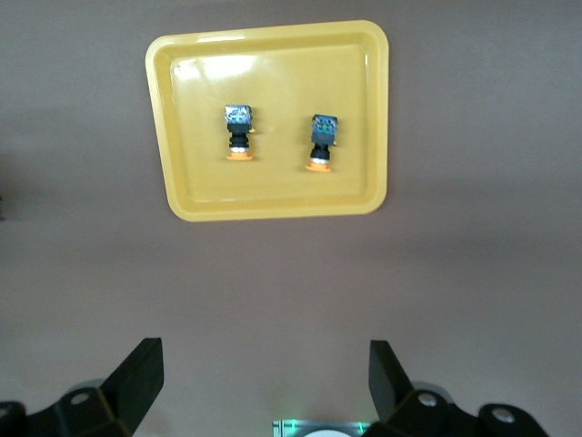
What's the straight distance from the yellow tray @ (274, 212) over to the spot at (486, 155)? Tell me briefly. That's roughly 33.4 centimetres.
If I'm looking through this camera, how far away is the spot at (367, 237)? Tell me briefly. Its depth is about 57.3 centimetres.
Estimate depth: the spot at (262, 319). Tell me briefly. The camera is 62.7 centimetres from the spot at (262, 319).
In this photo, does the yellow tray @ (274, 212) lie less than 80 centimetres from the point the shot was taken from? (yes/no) Yes
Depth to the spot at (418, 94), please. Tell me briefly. Close to 50.6 centimetres.
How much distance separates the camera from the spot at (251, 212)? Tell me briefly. Looks like 55.3 centimetres.
